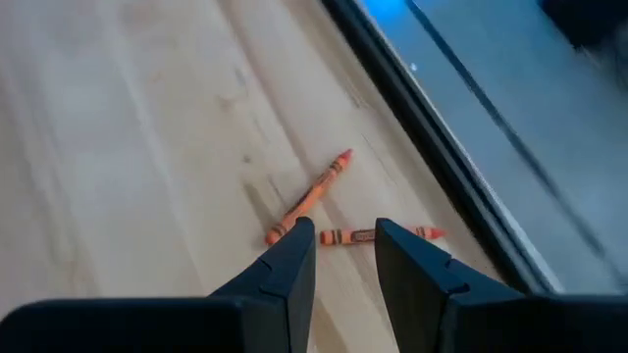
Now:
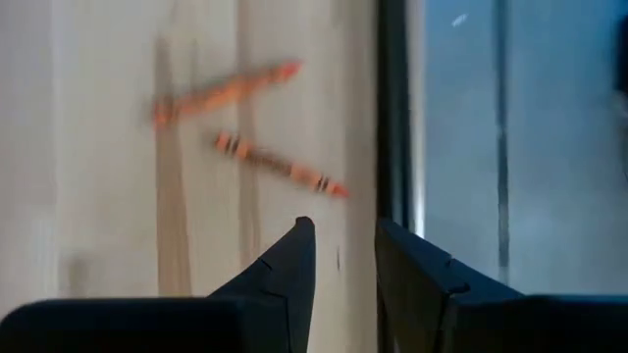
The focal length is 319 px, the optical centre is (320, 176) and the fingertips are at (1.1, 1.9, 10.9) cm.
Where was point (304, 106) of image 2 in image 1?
[370, 178]
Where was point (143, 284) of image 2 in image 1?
out of view
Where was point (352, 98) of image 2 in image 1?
[401, 154]
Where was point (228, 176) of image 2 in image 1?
[344, 263]
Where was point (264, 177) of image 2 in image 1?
[371, 251]
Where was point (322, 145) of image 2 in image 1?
[401, 203]
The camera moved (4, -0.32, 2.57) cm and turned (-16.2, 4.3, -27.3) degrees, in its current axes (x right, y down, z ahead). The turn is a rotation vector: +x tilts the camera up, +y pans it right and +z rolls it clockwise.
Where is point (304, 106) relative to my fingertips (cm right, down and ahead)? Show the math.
Match in image 1: (370, 178)
Lens distortion: small
Without the rotation = (370, 178) rotated by (16.2, -4.3, 27.3) degrees = (362, 107)
Shift in x = 362 - 304 = 58 px
Pixels from centre = 362 - 320 = 42 px
Depth = (focal length × move right - pixels from centre × move ahead) / shift = (319 × 4 - 42 × 2.57) / 58 = (1276 - 107.94) / 58 = 1168.06 / 58 = 20.1 cm
Right of the camera = (x - centre x) × depth / focal length = (304 - 320) × 20.1 / 319 = -1.0 cm
Down from the camera = (y - centre y) × depth / focal length = (106 - 176) × 20.1 / 319 = -4.4 cm
From the fingertips = (right, down, depth) - fingertips = (-1.0, -4.4, 20.1) - (1.1, 1.9, 10.9) = (-2.1, -6.3, 9.2) cm
Between the fingers? no
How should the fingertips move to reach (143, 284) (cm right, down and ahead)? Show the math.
Match in image 1: out of view, so can't triangulate
Depth by eye ≈ 16.8 cm
Right of the camera = (x - centre x) × depth / focal length = (143 - 320) × 16.8 / 319 = -9.3 cm
Down from the camera = (y - centre y) × depth / focal length = (284 - 176) × 16.8 / 319 = 5.7 cm
From the fingertips = (right, down, depth) - fingertips = (-9.3, 5.7, 16.8) - (1.1, 1.9, 10.9) = (-10.4, 3.8, 5.9) cm
Between the fingers? no
